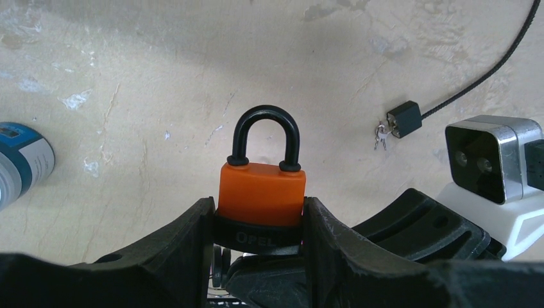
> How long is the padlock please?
6.9 cm
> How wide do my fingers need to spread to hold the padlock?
4.0 cm
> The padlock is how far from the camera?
13.2 cm
